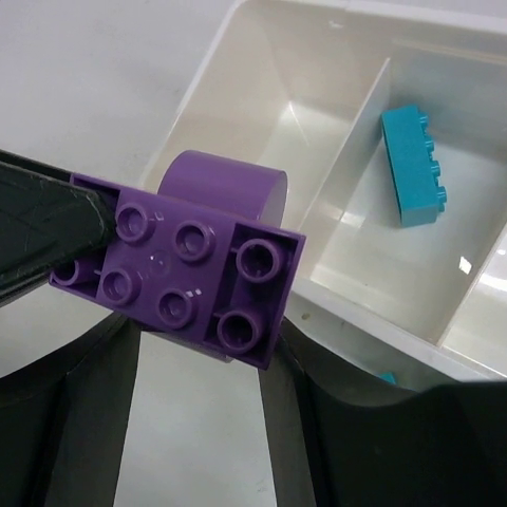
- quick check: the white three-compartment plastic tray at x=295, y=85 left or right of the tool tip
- Looks like right.
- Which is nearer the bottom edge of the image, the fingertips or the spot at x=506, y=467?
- The spot at x=506, y=467 is closer to the bottom edge than the fingertips.
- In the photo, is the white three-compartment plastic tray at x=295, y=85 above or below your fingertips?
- In the photo, the white three-compartment plastic tray at x=295, y=85 is above the fingertips.
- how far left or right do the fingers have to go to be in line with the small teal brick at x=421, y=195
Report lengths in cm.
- Should be 12.0 cm to the right.
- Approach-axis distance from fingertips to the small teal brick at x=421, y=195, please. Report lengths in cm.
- Estimated 8.8 cm.
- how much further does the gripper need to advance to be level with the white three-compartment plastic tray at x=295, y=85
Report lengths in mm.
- About 202 mm.
